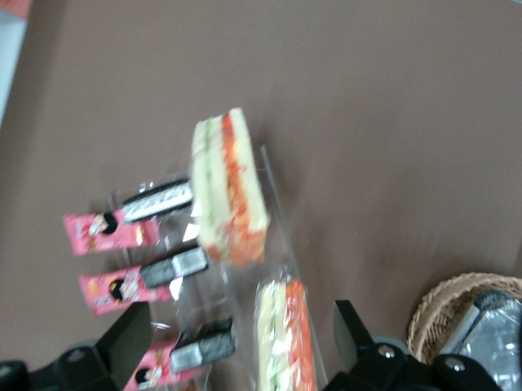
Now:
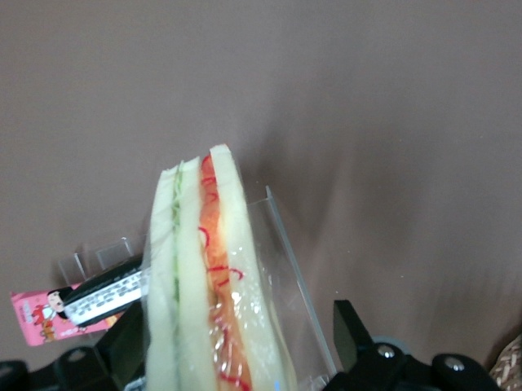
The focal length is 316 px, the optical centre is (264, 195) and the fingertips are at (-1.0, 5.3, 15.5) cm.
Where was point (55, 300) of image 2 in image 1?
[101, 219]
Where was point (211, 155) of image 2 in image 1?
[229, 113]
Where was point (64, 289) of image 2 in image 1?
[108, 212]
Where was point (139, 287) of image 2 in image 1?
[175, 198]
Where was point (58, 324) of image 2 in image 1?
[99, 239]
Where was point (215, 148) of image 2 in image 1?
[232, 110]
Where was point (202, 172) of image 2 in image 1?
[224, 121]
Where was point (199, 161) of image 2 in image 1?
[222, 117]
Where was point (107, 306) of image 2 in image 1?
[151, 208]
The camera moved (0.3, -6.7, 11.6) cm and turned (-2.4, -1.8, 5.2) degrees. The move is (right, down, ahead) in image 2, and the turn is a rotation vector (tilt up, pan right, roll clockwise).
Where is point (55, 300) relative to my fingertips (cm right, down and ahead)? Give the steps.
Same point in image 1: (101, 219)
Lens distortion: small
With the camera's turn undone = (101, 219) rotated by (2.4, 1.8, -5.2) degrees = (116, 219)
Parallax in y = 219 - 300 = -81 px
Pixels from centre = 219 - 195 = 24 px
Depth = (focal length * move down - pixels from centre * move ahead) / parallax = (316 * (-6.7) - 24 * 11.6) / (-81) = (-2117.2 - 278.4) / (-81) = -2395.6 / (-81) = 29.6 cm
Right of the camera ≈ -19.9 cm
Down from the camera ≈ 10.0 cm
From the fingertips = (right, down, depth) - fingertips = (-19.9, 10.0, 29.6) - (-1.0, 5.3, 15.5) = (-18.9, 4.7, 14.1) cm
Would closing now pinch that exact spot? no
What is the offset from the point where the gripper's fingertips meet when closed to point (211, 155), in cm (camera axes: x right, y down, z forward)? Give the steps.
Same point in image 1: (229, 113)
Lens distortion: small
With the camera's turn undone = (229, 113) rotated by (2.4, 1.8, -5.2) degrees = (231, 102)
Parallax in y = 102 - 155 = -53 px
Pixels from centre = 102 - 195 = -93 px
Depth = (focal length * move down - pixels from centre * move ahead) / parallax = (316 * (-6.7) - (-93) * 11.6) / (-53) = (-2117.2 - (-1078.8)) / (-53) = -1038.4 / (-53) = 19.6 cm
Right of the camera = (x - centre x) * depth / focal length = (211 - 264) * 19.6 / 316 = -3.3 cm
Down from the camera = (y - centre y) * depth / focal length = (155 - 195) * 19.6 / 316 = -2.5 cm
From the fingertips = (right, down, depth) - fingertips = (-3.3, -2.5, 19.6) - (-1.0, 5.3, 15.5) = (-2.3, -7.8, 4.1) cm
Would closing now pinch that exact spot? no
